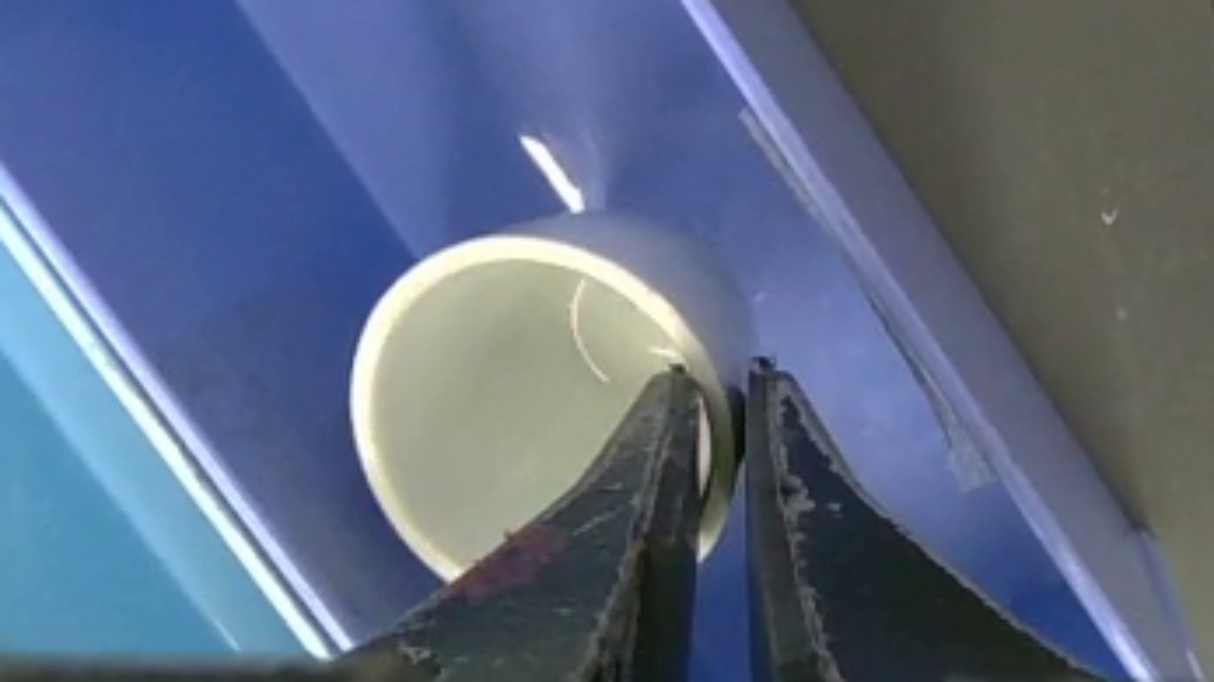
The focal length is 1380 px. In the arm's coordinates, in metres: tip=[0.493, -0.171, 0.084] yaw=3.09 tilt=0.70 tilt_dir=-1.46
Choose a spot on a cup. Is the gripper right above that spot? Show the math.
Cup: at (516, 344)
Going straight down, the gripper lands at: (782, 278)
Gap right in the image ≈ -0.027 m
Gap up in the image ≈ 0.002 m
Image right, in the arm's axes = (cos(yaw), sin(yaw)) = (cos(3.09), sin(3.09)) = (-0.999, 0.052)
Image up, in the arm's axes = (-sin(yaw), cos(yaw)) = (-0.052, -0.999)
Move = gap right × image right + gap up × image up = -0.027 × (-0.999, 0.052) + 0.002 × (-0.052, -0.999) = (0.027, -0.003) m
Target = tip + move = (0.493, -0.171) + (0.027, -0.003) = (0.520, -0.174) m
Distance to move = √(0.027² + (-0.003)²) = 0.027 m
Lined up (within 0.02 m)? 0.027 ≥ 0.02, so no
